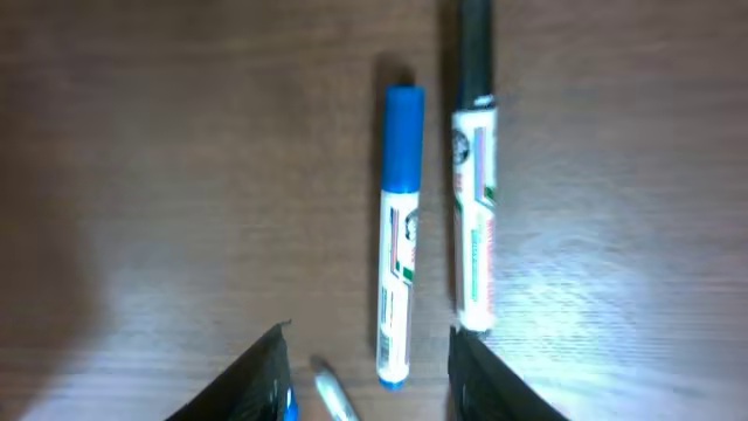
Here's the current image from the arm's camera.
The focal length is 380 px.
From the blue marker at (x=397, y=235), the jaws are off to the left as seen in the photo.
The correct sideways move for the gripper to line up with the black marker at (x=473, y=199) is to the right.
